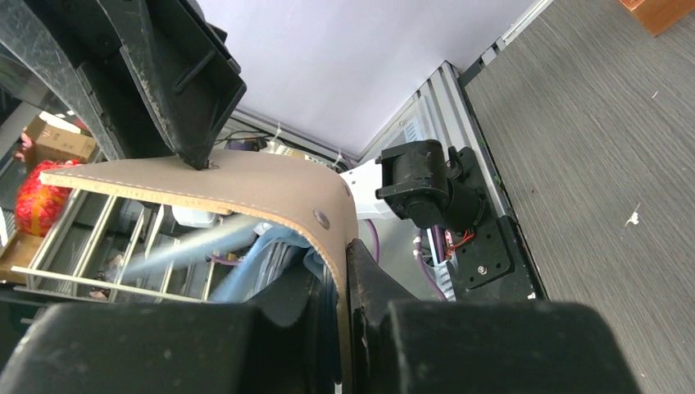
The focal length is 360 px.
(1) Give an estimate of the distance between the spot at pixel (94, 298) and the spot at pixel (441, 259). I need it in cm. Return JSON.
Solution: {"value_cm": 367}
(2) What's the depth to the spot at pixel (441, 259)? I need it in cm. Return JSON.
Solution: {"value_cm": 50}
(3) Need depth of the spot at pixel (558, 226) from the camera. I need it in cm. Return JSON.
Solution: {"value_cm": 37}
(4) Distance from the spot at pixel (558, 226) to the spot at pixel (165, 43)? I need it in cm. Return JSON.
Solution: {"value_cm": 38}
